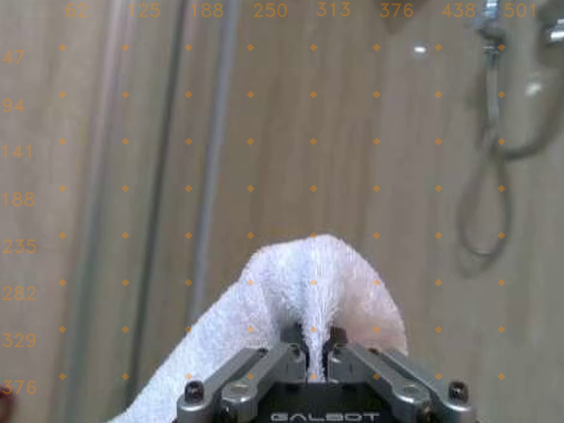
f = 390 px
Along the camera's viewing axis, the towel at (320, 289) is 197 millimeters out.
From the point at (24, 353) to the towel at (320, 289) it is 797 millimeters.
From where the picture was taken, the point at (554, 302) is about 835 millimeters away.
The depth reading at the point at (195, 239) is 954 millimeters.
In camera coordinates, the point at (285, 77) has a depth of 1083 millimeters.
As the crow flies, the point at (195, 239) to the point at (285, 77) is 414 millimeters.
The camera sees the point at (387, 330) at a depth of 212 millimeters.
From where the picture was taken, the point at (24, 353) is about 775 millimeters away.
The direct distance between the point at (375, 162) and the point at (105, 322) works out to 868 millimeters.
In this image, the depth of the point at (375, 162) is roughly 1286 millimeters.
